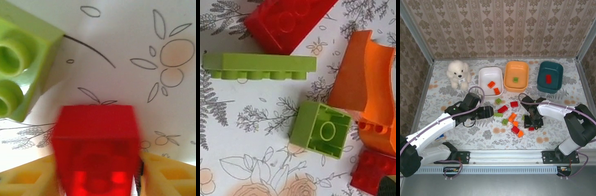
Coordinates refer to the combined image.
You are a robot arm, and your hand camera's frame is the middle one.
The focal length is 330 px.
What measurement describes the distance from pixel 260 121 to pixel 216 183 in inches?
1.95

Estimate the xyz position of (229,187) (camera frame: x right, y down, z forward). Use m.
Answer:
(-0.045, 0.058, 0.212)

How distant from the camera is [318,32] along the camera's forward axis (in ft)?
0.801

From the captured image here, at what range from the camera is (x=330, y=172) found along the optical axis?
0.262 meters

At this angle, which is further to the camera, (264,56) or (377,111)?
(377,111)

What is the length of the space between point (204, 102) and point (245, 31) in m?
0.054

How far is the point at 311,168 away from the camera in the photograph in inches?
9.87

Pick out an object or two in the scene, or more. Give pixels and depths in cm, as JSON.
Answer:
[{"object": "flat green lego", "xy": [258, 65], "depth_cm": 18.2}]

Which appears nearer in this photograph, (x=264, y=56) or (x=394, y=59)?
(x=264, y=56)

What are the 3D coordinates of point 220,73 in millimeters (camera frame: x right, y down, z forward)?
(-45, -14, 187)

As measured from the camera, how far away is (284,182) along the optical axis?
0.237 meters

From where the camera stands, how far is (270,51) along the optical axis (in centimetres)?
20.8

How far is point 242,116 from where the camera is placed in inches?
8.40

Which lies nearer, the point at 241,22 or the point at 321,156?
the point at 241,22

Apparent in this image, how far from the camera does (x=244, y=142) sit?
21.5 cm

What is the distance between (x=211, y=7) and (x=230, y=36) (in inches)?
0.87

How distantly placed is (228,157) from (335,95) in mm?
93

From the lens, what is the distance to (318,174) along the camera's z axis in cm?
25.5
